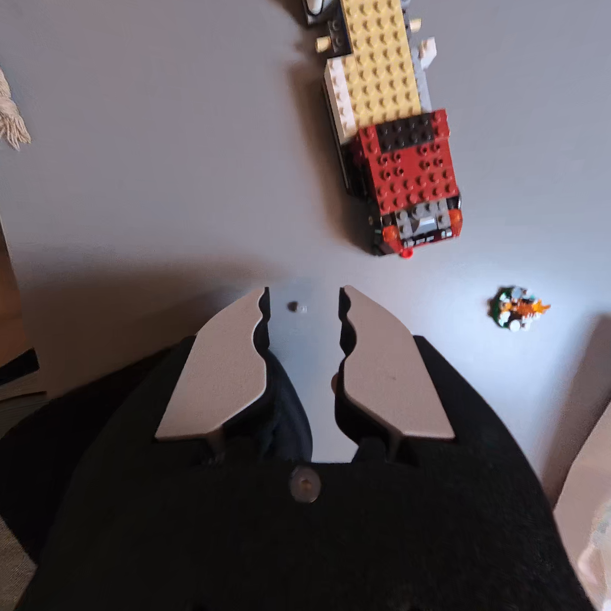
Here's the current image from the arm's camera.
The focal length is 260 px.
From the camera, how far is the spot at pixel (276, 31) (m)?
0.154m.

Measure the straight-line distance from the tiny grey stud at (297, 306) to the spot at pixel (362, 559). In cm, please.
13.8cm.

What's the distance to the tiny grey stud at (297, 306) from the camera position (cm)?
17.2cm.

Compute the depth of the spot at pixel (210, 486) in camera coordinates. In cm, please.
4.9cm.

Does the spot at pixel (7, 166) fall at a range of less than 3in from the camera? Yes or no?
No.

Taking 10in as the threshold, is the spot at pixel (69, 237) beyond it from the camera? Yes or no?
No.

